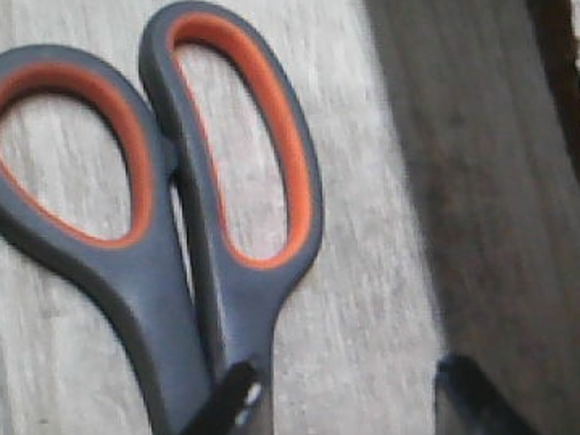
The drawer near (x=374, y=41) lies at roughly 22.9 centimeters from the camera.
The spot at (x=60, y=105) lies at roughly 18.5 centimeters from the camera.
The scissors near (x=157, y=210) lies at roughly 17.9 centimeters from the camera.
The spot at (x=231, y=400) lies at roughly 10.1 centimeters from the camera.
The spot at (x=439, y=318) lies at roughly 21.1 centimeters from the camera.
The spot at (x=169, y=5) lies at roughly 19.4 centimeters from the camera.
